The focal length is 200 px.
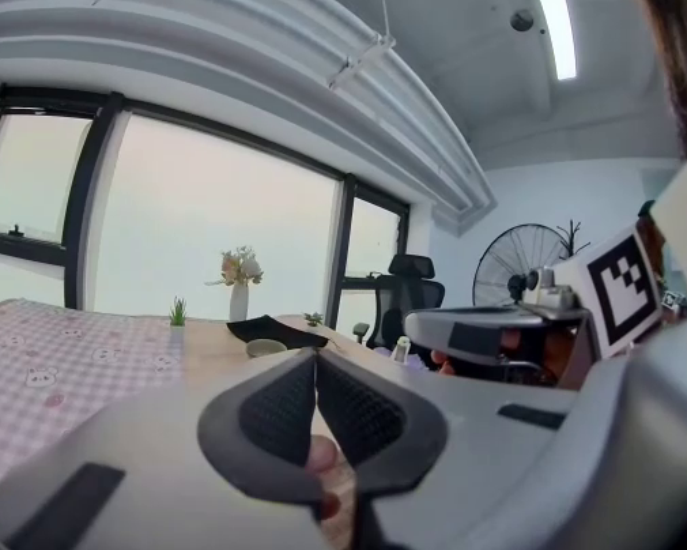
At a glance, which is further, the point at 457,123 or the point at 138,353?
the point at 457,123

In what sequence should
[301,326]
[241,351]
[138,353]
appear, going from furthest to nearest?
[301,326], [241,351], [138,353]

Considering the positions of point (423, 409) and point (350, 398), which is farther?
point (350, 398)

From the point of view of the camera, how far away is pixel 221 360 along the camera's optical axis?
0.522m

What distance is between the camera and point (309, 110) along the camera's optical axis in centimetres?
95.7

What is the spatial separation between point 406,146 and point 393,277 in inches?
40.31

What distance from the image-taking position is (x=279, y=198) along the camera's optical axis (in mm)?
1282

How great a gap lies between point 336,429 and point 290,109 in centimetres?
128.5

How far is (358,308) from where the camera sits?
187.2 cm

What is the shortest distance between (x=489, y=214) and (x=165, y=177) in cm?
333.0

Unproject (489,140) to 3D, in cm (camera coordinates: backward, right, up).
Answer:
(-226.8, 212.9, 180.0)

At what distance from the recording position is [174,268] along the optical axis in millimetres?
930

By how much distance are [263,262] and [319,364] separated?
1292mm

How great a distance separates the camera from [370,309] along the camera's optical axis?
1992 mm

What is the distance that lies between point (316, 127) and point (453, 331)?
127.1 centimetres

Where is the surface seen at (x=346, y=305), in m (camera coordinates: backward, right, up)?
(-1.768, 0.025, -0.263)

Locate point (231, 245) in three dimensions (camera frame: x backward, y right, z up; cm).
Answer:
(-113.0, -68.0, 16.9)

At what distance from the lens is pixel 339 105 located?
1.009 metres

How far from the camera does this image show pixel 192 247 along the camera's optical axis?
976 millimetres

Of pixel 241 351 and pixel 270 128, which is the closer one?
pixel 241 351

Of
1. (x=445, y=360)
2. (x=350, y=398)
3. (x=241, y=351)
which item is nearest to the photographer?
(x=350, y=398)

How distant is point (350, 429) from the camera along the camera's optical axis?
8.2cm

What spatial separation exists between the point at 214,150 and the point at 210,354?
3.732 ft
